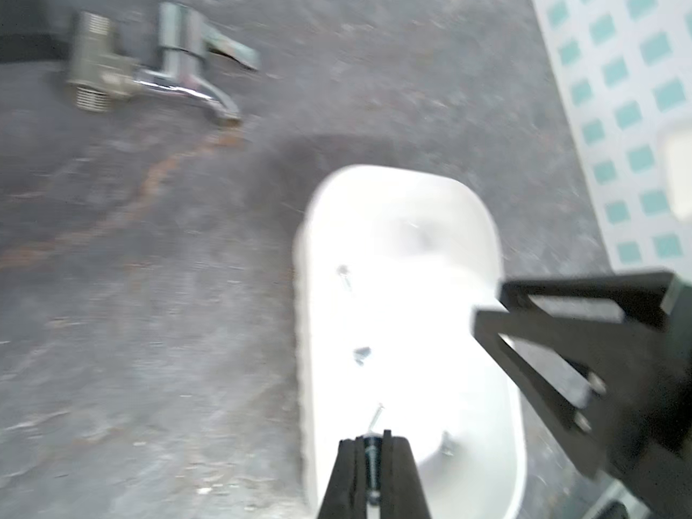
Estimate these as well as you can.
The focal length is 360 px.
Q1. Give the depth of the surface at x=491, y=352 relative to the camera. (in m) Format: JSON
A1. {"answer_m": 0.189}

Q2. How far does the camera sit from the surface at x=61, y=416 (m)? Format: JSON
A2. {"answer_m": 0.208}

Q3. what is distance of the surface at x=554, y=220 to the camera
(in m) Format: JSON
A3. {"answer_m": 0.428}

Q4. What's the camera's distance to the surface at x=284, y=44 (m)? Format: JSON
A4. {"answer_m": 0.303}

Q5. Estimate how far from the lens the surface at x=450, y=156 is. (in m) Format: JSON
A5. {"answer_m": 0.366}

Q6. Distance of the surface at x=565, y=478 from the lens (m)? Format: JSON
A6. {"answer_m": 0.365}

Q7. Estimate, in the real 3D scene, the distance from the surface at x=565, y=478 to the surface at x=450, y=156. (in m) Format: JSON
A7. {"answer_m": 0.340}

